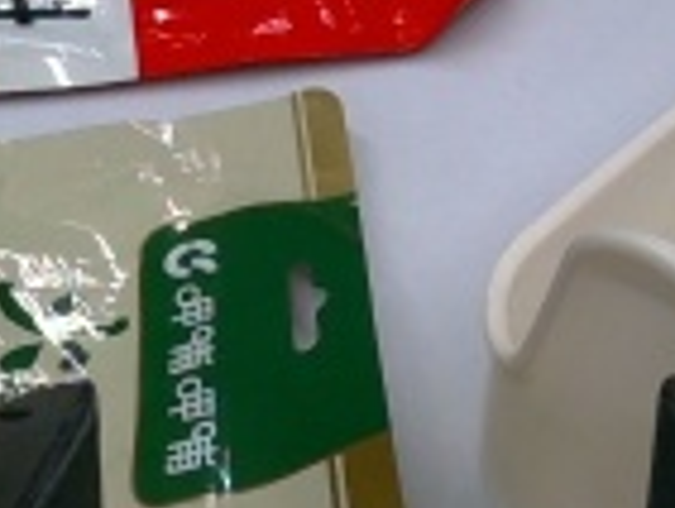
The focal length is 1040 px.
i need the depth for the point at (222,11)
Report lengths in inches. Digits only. 10.7
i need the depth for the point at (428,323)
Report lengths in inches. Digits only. 8.5
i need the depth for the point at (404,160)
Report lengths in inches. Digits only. 9.7
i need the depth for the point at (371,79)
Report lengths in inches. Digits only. 10.4
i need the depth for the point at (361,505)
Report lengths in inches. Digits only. 6.4
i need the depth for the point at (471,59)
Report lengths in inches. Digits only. 10.6
